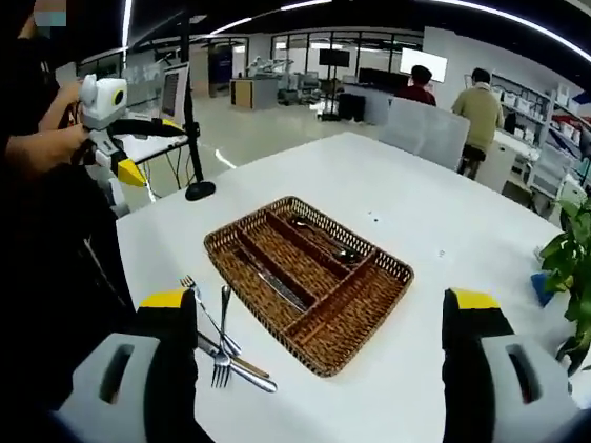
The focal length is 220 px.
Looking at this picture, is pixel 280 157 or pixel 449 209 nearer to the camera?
pixel 449 209

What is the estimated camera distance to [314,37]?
14.554ft

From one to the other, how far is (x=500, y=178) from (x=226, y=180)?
108.51 inches

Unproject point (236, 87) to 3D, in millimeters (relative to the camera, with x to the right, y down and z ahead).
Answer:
(-1527, -3195, 4576)

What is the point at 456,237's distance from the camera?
0.498 metres

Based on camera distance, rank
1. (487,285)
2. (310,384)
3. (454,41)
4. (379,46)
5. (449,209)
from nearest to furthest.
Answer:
(310,384) < (487,285) < (449,209) < (454,41) < (379,46)

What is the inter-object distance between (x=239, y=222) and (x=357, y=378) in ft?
1.257

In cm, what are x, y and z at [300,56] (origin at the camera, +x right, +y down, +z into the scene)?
(3.5, -452.2, 489.7)

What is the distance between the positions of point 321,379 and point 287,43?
673.9cm

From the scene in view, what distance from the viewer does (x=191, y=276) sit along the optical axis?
0.419m

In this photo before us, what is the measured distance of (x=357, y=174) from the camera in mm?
758

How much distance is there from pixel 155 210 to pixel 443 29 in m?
5.597

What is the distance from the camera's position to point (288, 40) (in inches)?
182.03

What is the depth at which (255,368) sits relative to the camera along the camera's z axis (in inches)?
11.34

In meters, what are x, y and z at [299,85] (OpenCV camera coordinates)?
(0.038, -3.529, 5.037)

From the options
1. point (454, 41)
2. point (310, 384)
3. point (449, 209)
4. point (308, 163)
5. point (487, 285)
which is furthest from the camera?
point (454, 41)

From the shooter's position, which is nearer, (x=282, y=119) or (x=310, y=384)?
(x=310, y=384)

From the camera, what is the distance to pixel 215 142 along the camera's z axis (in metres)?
3.144

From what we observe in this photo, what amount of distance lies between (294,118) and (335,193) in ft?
13.066

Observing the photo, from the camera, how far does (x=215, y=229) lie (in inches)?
20.83

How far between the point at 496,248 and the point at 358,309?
48.0 cm

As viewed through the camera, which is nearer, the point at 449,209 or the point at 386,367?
the point at 386,367

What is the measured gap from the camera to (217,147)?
2.972 meters
